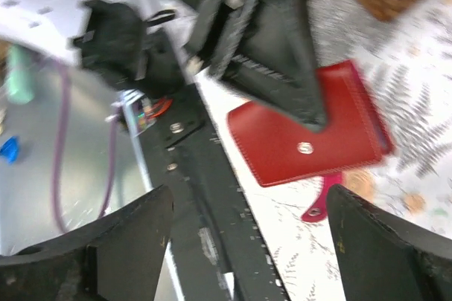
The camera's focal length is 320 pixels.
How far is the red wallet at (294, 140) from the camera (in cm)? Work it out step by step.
Real size ≈ 10.5 cm
Edge pixels: (247, 163), (373, 104)
Size in pixels = sqrt((373 - 247)^2 + (163 - 104)^2) = 139 px
Depth = focal length * real size / size in pixels = 320 * 10.5 / 139 = 24.2 cm
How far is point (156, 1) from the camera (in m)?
0.544
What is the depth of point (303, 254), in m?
0.340
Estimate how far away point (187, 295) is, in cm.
38.2
